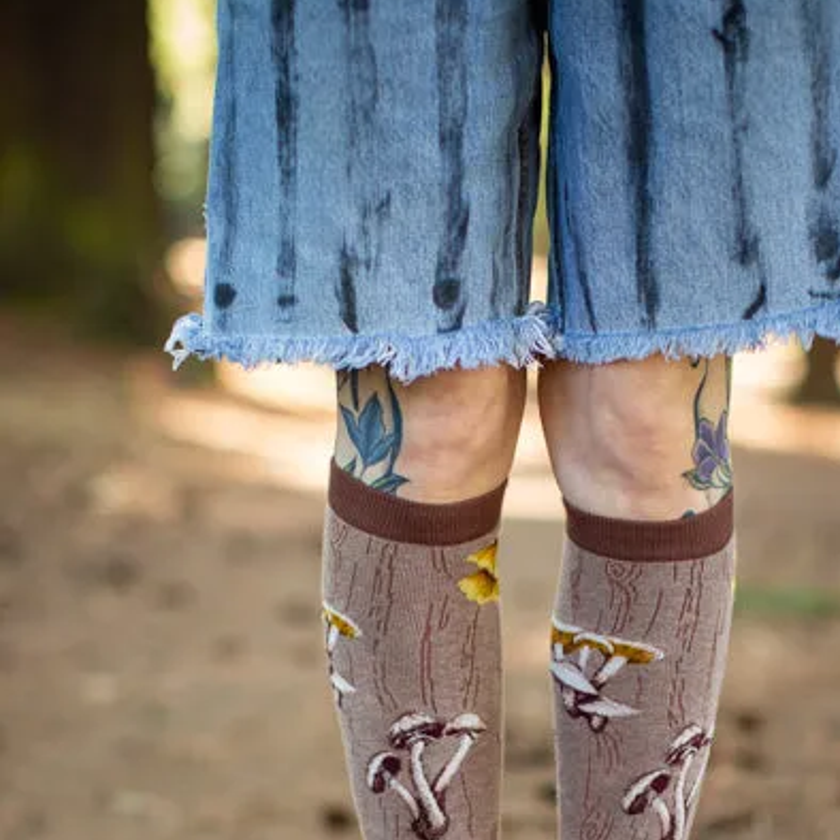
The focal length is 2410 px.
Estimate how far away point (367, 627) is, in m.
1.248
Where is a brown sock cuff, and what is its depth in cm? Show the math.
Position in the image: (412, 512)
Endpoints: (329, 502), (497, 523)
Apparent span = √((497 − 329)² + (523 − 502)²) = 169 px
Actual span ≈ 8.7 cm
Depth = focal length × actual span / apparent span = 2410 × 8.7 / 169 = 124.1 cm
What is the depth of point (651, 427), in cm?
122.7
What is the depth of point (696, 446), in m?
1.245
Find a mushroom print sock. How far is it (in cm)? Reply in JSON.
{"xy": [431, 789], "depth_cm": 126.2}
